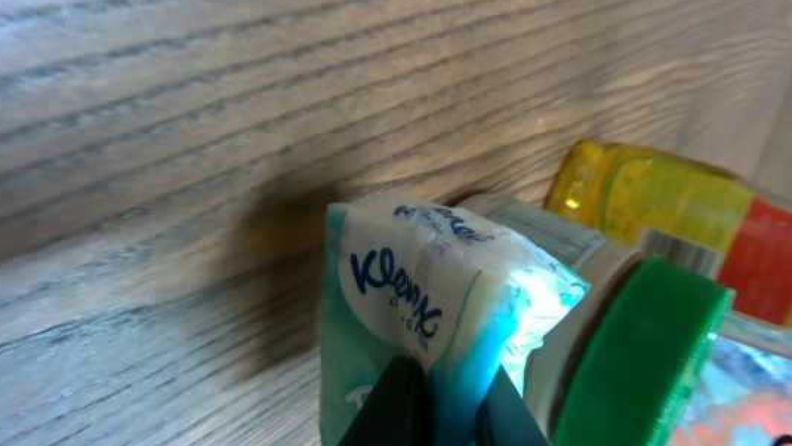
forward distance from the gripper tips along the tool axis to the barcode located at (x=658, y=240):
0.100 meters
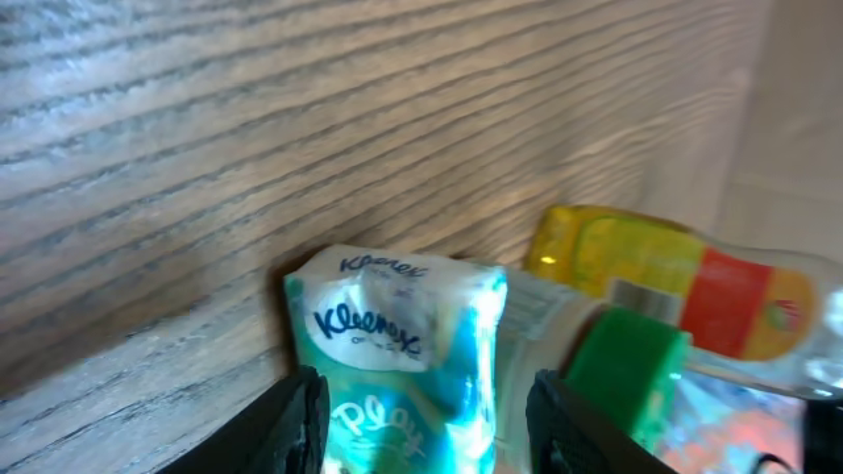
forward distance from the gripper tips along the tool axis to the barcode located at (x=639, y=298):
0.093 meters
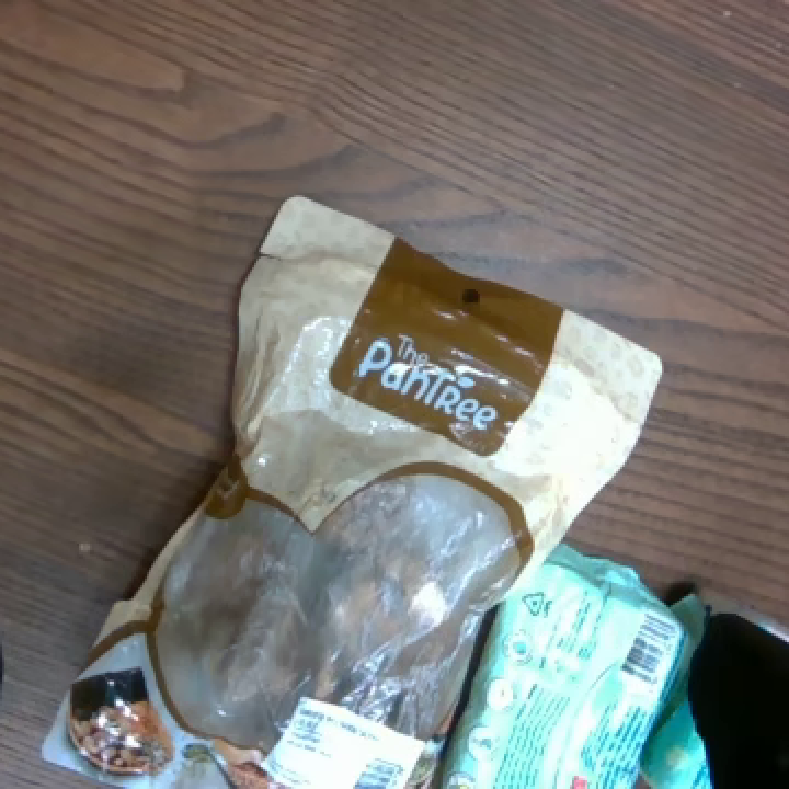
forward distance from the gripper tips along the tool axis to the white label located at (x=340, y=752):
0.097 meters
